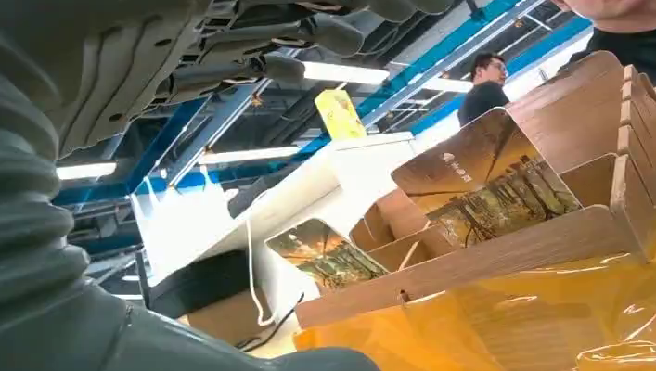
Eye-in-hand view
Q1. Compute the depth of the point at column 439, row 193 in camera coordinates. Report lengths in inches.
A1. Estimated at 6.2 inches.

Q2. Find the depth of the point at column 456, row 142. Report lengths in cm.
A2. Somewhere near 14.1 centimeters.

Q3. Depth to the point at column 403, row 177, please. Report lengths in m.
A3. Approximately 0.160 meters.

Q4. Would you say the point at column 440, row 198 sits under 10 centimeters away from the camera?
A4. no

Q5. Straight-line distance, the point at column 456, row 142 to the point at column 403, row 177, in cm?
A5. Roughly 2.7 centimeters in a straight line.

